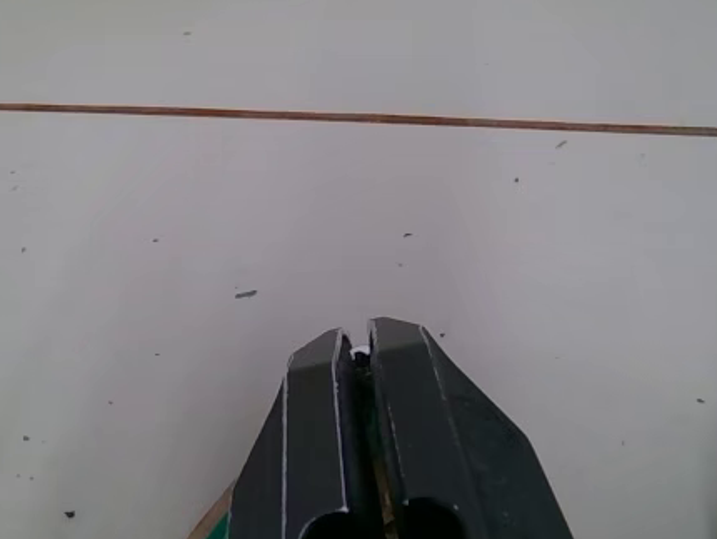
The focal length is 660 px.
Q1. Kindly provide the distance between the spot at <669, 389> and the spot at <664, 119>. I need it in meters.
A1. 0.068 meters.

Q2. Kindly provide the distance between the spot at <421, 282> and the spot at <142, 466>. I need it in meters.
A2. 0.057 meters.

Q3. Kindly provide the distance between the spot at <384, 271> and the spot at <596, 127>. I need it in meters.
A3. 0.061 meters.

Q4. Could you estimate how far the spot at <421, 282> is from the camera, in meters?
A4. 0.119 meters.

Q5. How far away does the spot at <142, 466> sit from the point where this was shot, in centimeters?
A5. 9.8 centimeters.

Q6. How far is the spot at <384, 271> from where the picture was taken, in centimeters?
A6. 12.1 centimeters.

